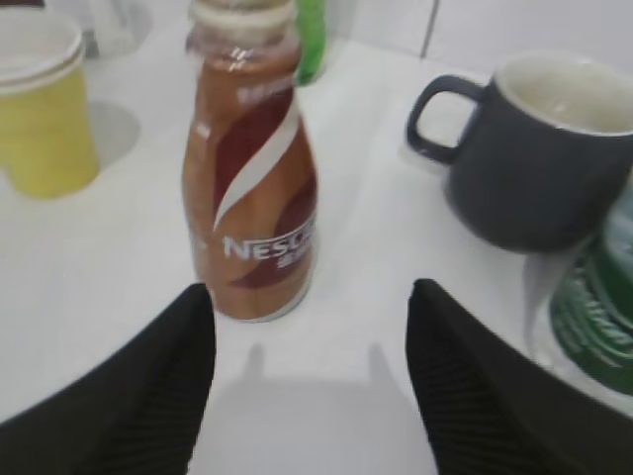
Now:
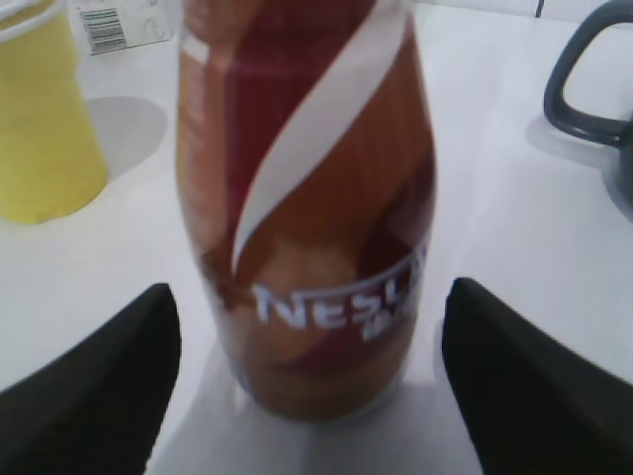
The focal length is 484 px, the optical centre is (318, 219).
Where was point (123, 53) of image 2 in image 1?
[99, 64]
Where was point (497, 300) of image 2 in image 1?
on the gripper
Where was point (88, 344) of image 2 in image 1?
on the gripper
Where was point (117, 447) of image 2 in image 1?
on the gripper
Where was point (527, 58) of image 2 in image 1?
[407, 87]
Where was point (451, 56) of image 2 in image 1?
[354, 83]
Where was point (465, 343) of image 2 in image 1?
on the gripper
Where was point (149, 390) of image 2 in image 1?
on the gripper
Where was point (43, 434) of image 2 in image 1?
on the gripper
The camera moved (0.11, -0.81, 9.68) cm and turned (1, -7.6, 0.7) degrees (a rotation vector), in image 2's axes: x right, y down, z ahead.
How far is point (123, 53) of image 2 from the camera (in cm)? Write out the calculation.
Same point in image 1: (99, 64)
Lens distortion: small
Corrected for the turn = (99, 64) rotated by (-1, 7.6, -0.7) degrees = (172, 83)
Parallax in x = 172 − 123 = 49 px
Pixels from centre = 172 − 318 = -146 px
Depth = (focal length × move right − pixels from centre × move ahead) / parallax = (484 × 0.11 − (-146) × 9.68) / 49 = (53.24 − (-1413.28)) / 49 = 1466.52 / 49 = 29.9 cm
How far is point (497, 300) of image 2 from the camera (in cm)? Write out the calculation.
Same point in image 1: it moves with the camera, so can't triangulate
Estimated depth ≈ 10.6 cm
